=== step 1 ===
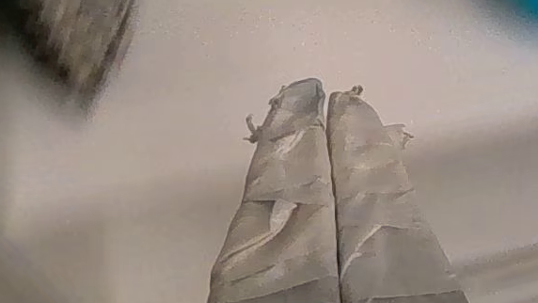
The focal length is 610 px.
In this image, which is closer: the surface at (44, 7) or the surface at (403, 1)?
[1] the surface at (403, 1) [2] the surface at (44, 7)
2
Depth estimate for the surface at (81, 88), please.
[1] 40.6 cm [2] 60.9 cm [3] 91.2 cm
1
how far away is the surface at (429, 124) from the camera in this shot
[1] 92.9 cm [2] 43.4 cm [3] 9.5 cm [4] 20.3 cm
2
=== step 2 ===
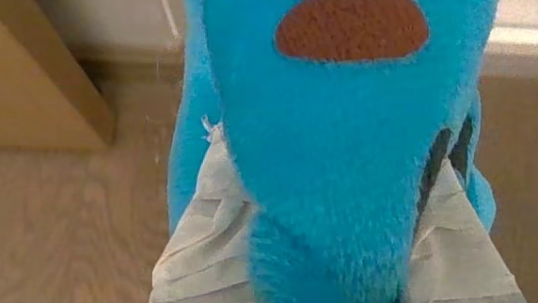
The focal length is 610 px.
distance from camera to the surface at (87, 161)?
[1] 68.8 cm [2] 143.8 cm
1
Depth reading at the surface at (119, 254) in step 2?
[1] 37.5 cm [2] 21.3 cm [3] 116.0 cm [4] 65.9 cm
4
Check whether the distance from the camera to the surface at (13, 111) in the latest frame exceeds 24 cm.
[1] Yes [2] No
1
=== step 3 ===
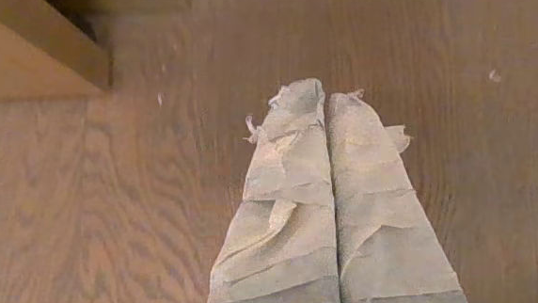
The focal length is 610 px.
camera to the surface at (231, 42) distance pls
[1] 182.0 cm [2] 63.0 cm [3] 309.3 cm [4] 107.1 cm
2
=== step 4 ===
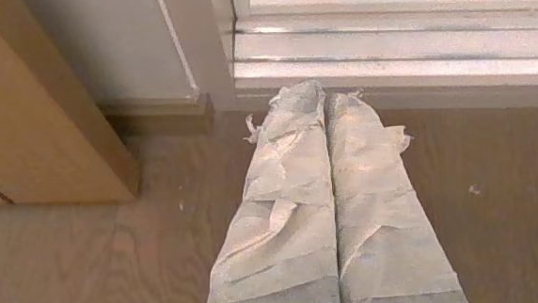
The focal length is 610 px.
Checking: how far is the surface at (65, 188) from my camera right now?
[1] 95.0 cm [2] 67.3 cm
2
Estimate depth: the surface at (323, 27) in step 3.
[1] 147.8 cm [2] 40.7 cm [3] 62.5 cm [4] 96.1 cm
3
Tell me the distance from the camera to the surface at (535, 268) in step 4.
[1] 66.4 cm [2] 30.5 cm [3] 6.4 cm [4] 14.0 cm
1
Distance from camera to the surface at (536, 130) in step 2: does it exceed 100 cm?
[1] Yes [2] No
2
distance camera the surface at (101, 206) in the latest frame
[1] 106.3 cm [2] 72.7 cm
2
